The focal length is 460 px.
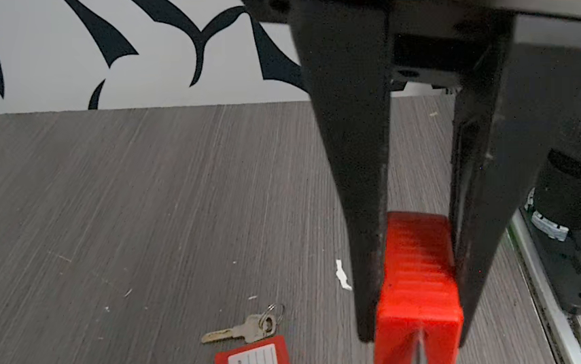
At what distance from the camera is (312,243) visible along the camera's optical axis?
1.348 ft

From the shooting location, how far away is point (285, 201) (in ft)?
1.520

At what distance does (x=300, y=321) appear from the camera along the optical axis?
34.9 centimetres

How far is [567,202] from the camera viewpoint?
13.27 inches

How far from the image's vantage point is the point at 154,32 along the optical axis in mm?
655

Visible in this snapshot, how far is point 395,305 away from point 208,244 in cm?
34.3

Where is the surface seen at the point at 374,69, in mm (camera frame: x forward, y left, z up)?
(94, -18, 21)

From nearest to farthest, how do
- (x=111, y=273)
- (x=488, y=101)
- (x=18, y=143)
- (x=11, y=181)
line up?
(x=488, y=101), (x=111, y=273), (x=11, y=181), (x=18, y=143)

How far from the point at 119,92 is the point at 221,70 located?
13.9 centimetres

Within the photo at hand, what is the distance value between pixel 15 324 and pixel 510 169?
404 mm

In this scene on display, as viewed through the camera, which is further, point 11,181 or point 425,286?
point 11,181

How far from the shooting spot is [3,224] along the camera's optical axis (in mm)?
498

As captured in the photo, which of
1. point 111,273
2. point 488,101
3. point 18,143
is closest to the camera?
point 488,101

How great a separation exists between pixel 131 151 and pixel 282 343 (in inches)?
12.81

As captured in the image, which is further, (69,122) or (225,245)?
(69,122)

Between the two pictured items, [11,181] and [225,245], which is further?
[11,181]

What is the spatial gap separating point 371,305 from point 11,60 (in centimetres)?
69.9

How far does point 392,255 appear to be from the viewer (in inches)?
4.69

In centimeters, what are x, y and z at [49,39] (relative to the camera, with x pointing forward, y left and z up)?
(67.9, 27.2, 15.1)

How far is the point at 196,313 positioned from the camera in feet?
1.223

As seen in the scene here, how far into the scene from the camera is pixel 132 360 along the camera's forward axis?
1.153 ft

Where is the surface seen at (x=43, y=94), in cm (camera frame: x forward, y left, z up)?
(72.2, 30.0, 9.6)

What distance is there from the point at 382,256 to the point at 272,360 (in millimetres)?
218
